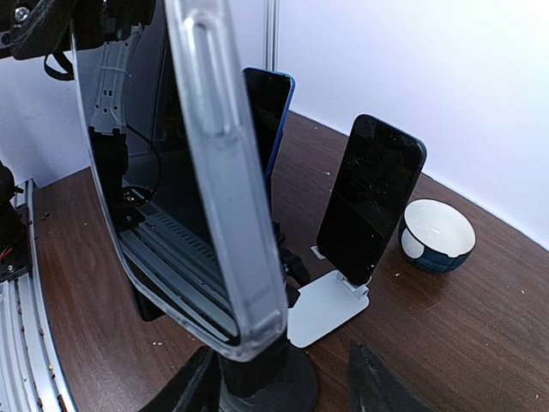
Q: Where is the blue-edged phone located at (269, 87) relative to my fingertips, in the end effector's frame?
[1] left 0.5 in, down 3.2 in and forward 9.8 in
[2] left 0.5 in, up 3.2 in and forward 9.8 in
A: [2] left 0.5 in, up 3.2 in and forward 9.8 in
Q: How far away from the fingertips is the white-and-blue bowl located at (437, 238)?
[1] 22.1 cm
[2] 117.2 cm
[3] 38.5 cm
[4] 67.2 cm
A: [3] 38.5 cm
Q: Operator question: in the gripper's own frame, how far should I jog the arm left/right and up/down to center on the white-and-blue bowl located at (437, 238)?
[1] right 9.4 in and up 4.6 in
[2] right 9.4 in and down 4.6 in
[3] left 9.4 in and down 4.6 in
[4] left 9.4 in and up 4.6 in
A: [2] right 9.4 in and down 4.6 in
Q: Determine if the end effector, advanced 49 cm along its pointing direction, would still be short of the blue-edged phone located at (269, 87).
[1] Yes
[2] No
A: [2] No
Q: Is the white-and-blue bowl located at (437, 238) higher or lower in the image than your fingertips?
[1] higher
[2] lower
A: [1] higher
